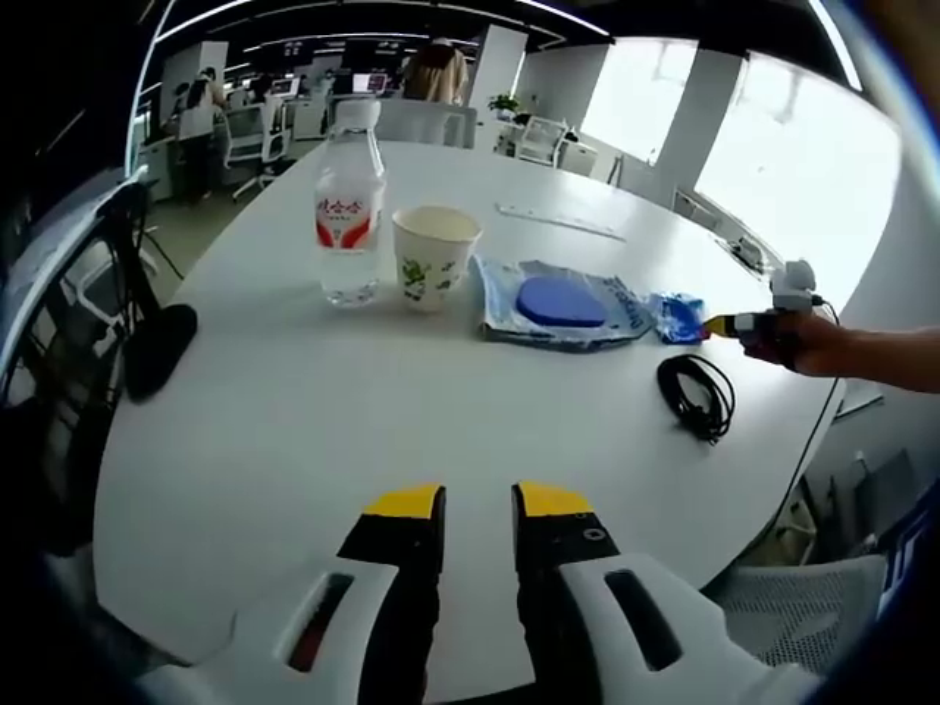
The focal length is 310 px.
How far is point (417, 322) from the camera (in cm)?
26.6
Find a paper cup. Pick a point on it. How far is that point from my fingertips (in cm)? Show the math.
Where the fingertips would meet: pixel (473, 470), depth ≈ 12.4 cm
Paper cup: pixel (435, 238), depth ≈ 21.4 cm
Forward = object depth - fingertip depth = 21.4 - 12.4 = 9.0 cm
Right of the fingertips ≈ -3.0 cm
Down from the fingertips ≈ -13.2 cm
Distance = sqrt(forward^2 + right^2 + down^2) = sqrt(9.0^2 + (-3.0)^2 + (-13.2)^2) = 16.3 cm
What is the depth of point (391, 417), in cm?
19.9
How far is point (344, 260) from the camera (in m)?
0.22
